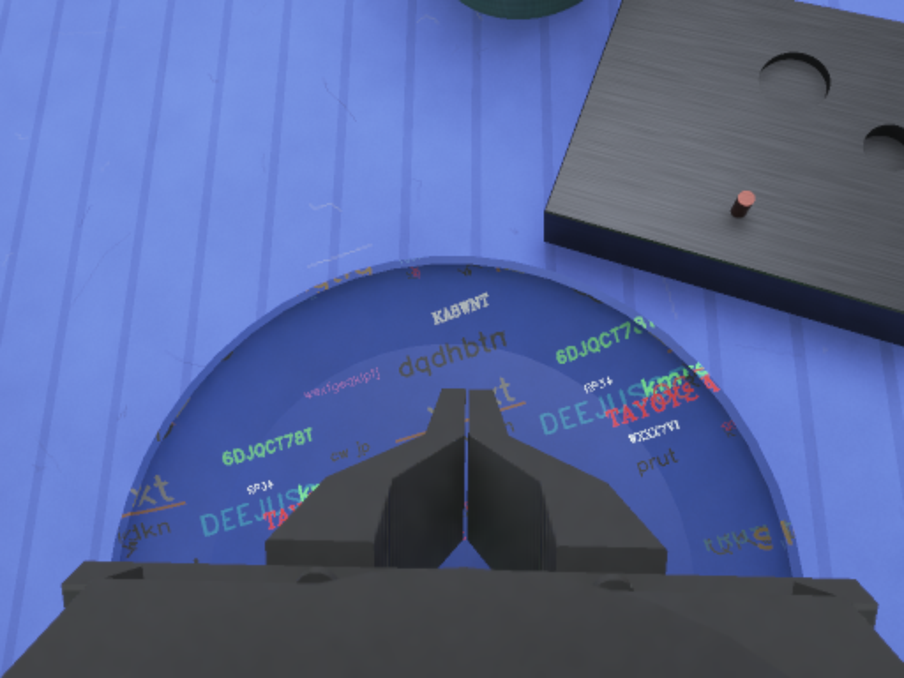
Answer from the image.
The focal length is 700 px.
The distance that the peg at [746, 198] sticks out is 0.8 cm.
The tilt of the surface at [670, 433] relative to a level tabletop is 23°.
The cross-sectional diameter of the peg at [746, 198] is 0.4 cm.
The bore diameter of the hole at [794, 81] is 1.9 cm.
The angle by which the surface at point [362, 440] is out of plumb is 90°.
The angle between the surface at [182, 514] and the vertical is 66°.
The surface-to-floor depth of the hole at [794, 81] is 0.3 cm.
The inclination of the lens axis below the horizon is 73°.
